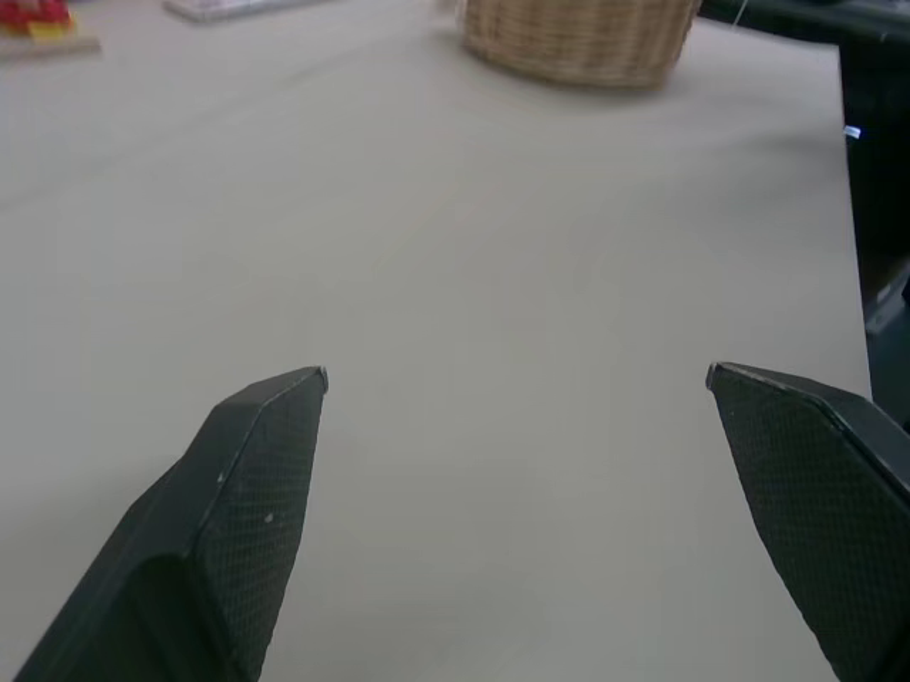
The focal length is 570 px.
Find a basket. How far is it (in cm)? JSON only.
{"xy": [620, 43], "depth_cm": 40.8}
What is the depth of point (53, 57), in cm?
37.4
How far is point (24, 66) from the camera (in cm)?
36.2
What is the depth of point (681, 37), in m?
0.431
